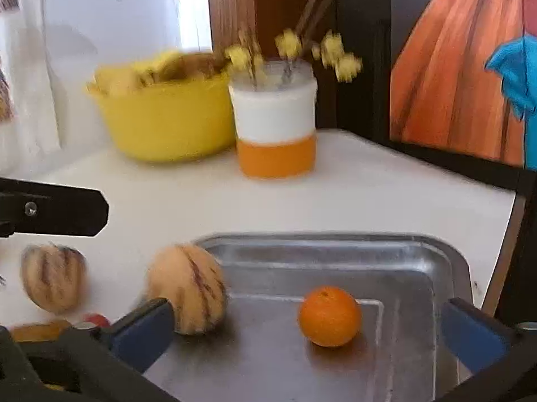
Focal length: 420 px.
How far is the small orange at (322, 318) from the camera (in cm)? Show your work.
Actual span ≈ 3.4 cm
Edges: (297, 318), (361, 318)
Span in pixels = 361 − 297 = 64 px
Depth = focal length × actual span ÷ span in pixels = 420 × 3.4 ÷ 64 = 22.3 cm
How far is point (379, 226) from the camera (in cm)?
33.8
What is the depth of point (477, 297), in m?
0.260
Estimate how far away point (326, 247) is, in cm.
28.3
